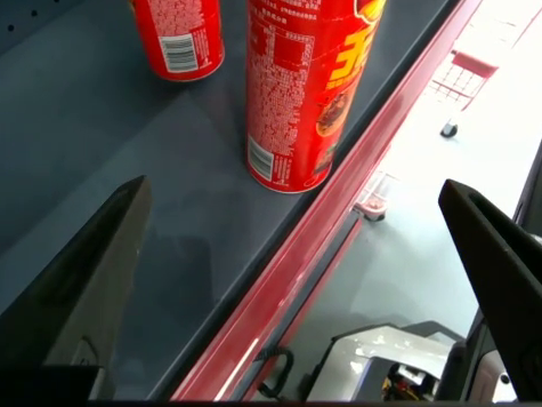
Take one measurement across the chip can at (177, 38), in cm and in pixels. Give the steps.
Actual size: about 5.8 cm
Edges: (142, 38), (220, 38)
Size in pixels = 220 - 142 = 78 px
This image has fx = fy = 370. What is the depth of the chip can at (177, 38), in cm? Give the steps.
Depth = focal length * actual size / size in pixels = 370 * 5.8 / 78 = 27.5 cm
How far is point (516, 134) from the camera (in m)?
1.581
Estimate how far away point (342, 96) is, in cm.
20.7
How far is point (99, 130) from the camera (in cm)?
29.6
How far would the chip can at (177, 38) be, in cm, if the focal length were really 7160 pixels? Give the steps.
Depth = focal length * actual size / size in pixels = 7160 * 5.8 / 78 = 532.4 cm
